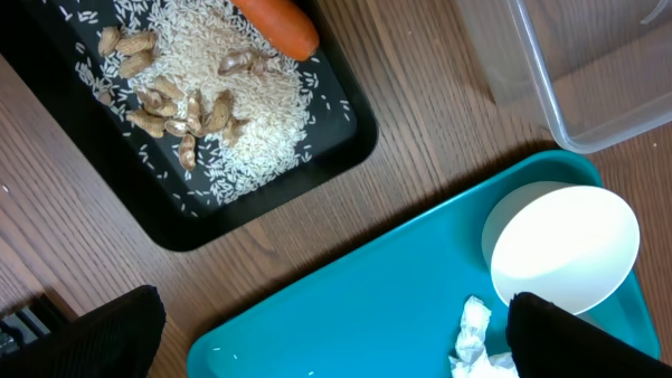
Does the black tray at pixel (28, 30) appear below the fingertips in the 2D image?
No
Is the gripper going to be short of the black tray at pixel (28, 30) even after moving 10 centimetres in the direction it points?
Yes
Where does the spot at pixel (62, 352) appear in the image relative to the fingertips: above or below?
Below
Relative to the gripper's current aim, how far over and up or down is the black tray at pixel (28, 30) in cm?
20.9 left, 5.4 up
